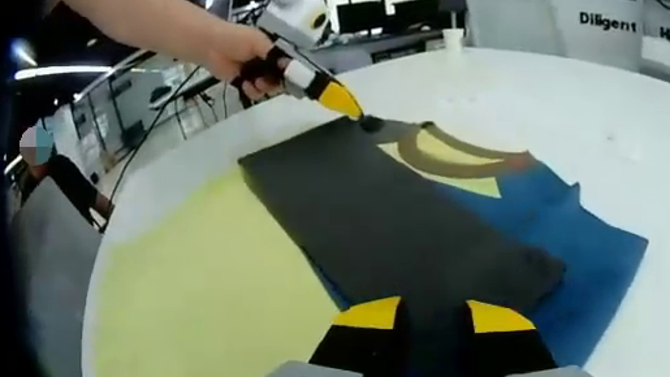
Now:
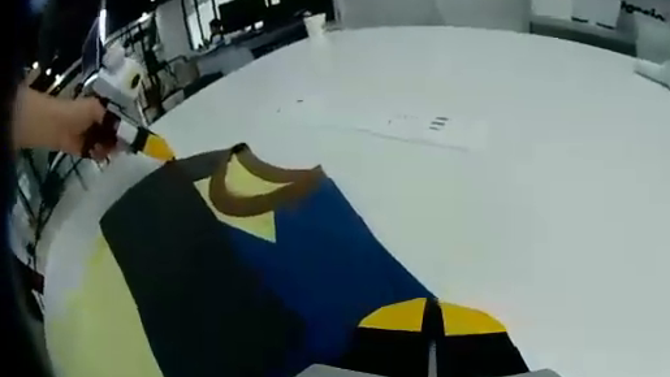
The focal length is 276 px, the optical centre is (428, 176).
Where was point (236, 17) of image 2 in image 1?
[353, 19]
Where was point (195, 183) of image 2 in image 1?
[380, 146]
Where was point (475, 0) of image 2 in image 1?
[590, 37]
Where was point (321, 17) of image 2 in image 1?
[459, 31]
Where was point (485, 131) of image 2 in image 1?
[642, 151]
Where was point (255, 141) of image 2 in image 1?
[438, 123]
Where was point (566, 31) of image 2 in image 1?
out of view
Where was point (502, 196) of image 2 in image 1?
[665, 196]
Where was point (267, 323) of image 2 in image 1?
[514, 260]
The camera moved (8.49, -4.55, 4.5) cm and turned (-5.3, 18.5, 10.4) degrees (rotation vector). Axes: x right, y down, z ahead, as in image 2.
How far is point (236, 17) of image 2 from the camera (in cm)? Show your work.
In image 1: (353, 19)
Lens distortion: too large to triangulate
Estimated depth ≈ 185.0 cm
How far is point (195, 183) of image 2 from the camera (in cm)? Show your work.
In image 1: (380, 146)
Lens distortion: too large to triangulate
Estimated depth ≈ 19.8 cm
